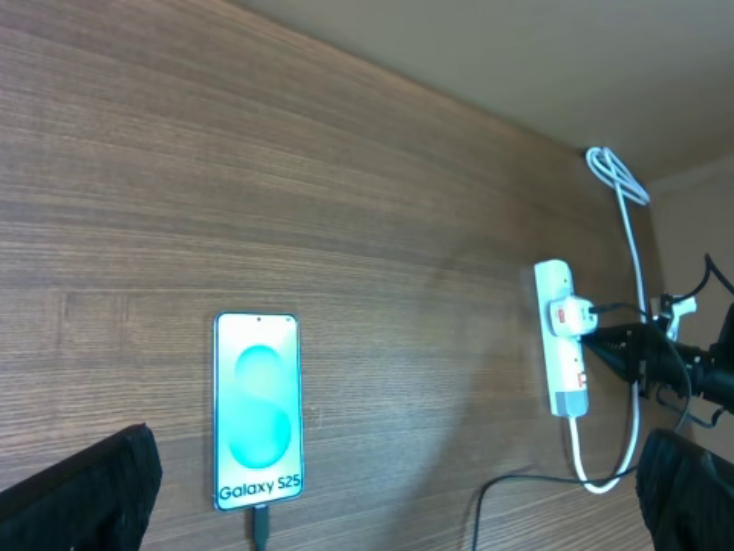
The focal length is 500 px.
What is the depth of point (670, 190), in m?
0.935
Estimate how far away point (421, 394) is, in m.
0.500
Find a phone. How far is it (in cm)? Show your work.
Location: (257, 420)
Edges: (253, 313), (259, 504)
Size in pixels = √((259 − 253)² + (504 − 313)²) = 191 px
True size ≈ 14.4 cm
Depth = focal length × true size ÷ size in pixels = 500 × 14.4 ÷ 191 = 37.7 cm
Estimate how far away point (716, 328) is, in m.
0.855
